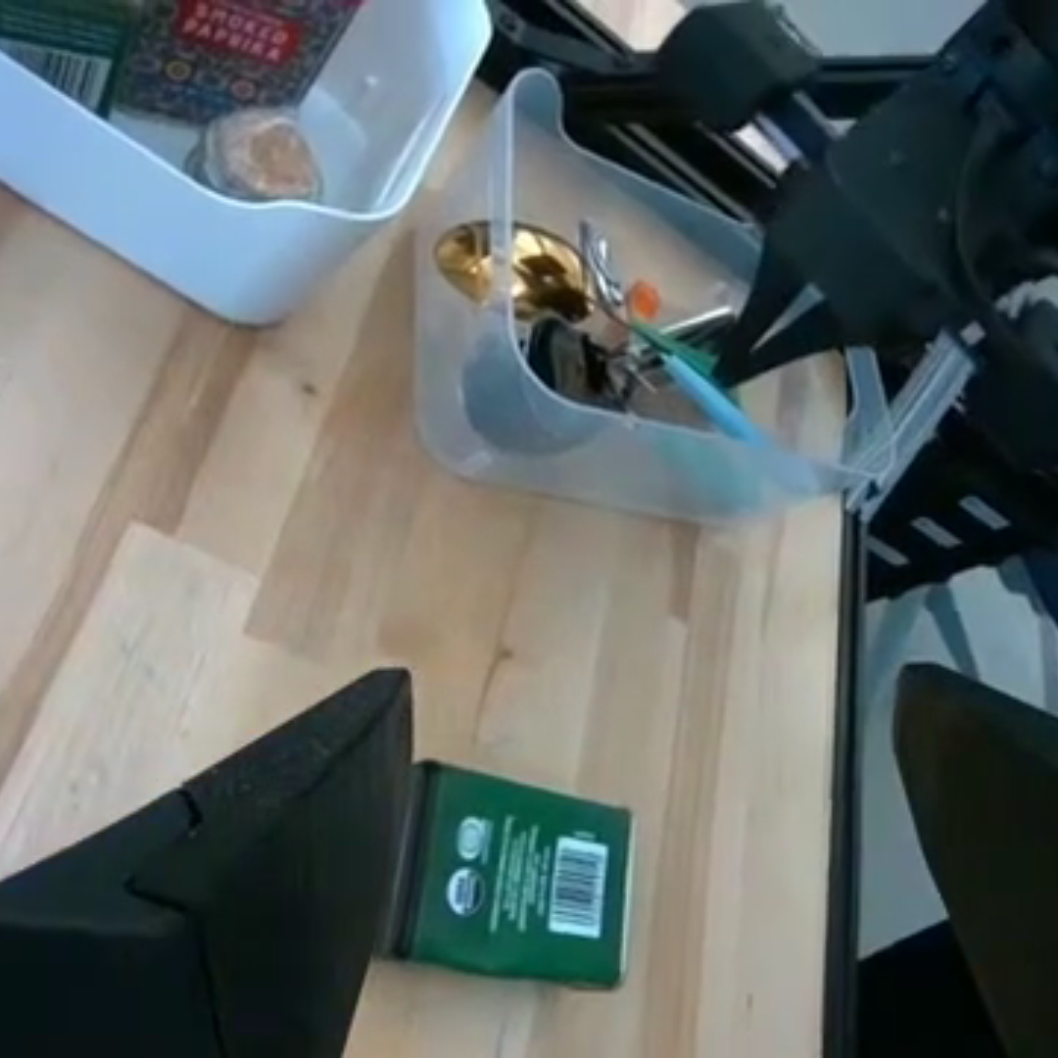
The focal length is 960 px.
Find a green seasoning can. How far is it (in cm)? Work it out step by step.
Position in the image: (515, 850)
Edges: (500, 978), (534, 790)
Size in pixels = sqrt((534 - 500)**2 + (978 - 790)**2) = 191 px
Real size ~ 5.6 cm
Distance from the camera = focal length * real size / size in pixels = 960 * 5.6 / 191 = 28.1 cm
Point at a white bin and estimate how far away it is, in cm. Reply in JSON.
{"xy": [242, 254], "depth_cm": 29.6}
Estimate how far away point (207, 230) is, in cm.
29.1
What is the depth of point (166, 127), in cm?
33.7
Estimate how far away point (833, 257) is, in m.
0.28
